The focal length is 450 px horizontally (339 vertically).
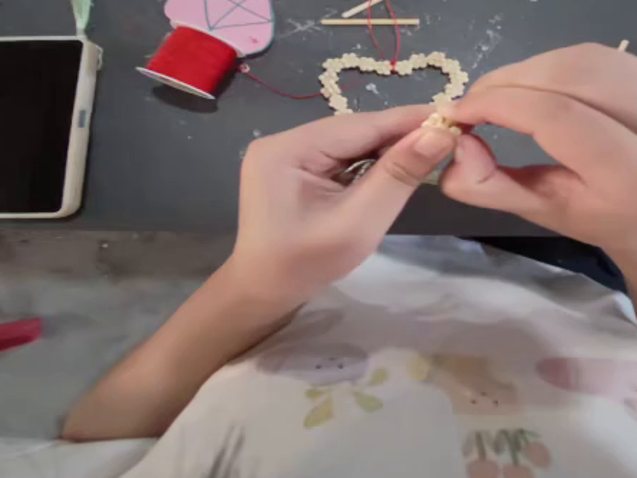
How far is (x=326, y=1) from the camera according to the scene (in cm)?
29.7

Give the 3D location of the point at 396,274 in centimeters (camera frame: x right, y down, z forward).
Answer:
(5.6, 3.1, 32.1)

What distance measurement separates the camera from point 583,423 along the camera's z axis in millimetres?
176

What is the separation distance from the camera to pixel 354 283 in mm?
297

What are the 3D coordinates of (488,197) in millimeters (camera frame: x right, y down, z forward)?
(59, -18, 149)

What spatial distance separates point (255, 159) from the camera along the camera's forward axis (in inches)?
6.32

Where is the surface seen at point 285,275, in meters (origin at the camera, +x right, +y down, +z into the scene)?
(-0.010, 0.016, 0.179)

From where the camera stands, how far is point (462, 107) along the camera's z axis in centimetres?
13.1

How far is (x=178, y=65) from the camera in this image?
0.284 meters

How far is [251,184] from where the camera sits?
165mm

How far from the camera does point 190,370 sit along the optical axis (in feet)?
0.785

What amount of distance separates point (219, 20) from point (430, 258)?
0.946ft

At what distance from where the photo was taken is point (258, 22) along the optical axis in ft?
0.995
